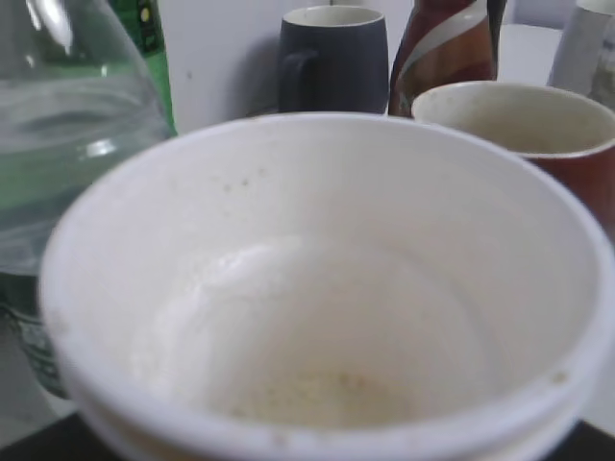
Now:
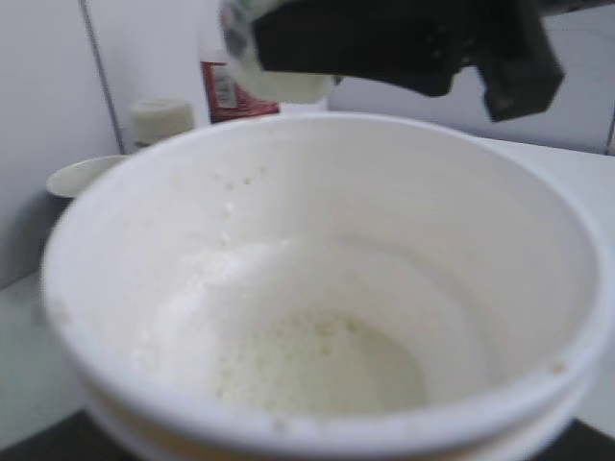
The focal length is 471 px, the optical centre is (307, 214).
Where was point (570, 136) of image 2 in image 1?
out of view
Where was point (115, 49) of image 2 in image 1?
out of view
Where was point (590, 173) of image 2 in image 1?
out of view
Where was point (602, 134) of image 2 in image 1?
out of view
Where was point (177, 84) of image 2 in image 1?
out of view
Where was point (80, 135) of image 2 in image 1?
out of view
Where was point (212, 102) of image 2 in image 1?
out of view
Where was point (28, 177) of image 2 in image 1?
[256, 21]
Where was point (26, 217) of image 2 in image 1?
[249, 62]
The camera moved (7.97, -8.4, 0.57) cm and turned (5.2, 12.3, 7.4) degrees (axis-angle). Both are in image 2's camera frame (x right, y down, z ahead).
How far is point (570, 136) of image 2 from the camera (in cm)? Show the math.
In image 1: out of view, so can't triangulate
Estimated depth: about 58.8 cm
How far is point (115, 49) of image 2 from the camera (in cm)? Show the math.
In image 1: out of view, so can't triangulate
Estimated depth: about 43.3 cm
